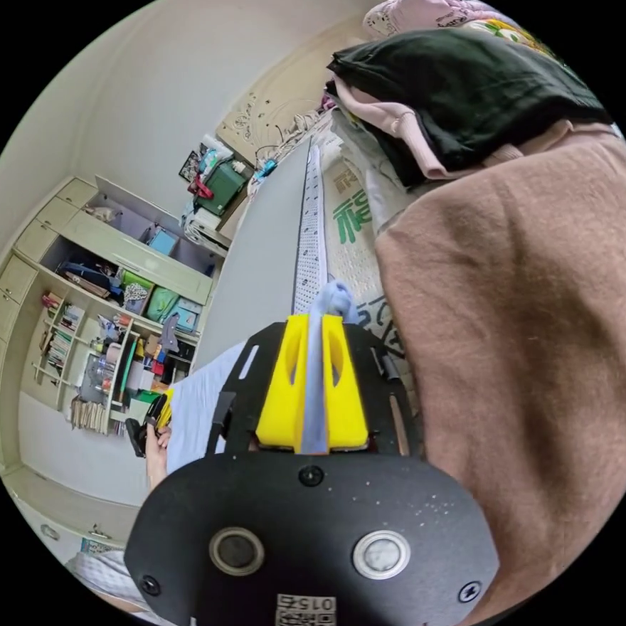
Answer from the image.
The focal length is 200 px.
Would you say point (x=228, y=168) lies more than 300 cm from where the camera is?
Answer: Nope.
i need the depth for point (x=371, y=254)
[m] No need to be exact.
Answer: About 0.25 m.
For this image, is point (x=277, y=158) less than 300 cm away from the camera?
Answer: Yep.
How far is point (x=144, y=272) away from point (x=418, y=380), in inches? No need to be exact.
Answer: About 115 in.
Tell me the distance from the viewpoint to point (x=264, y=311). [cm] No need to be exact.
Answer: About 35 cm.
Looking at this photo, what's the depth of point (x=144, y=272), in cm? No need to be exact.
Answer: About 196 cm.
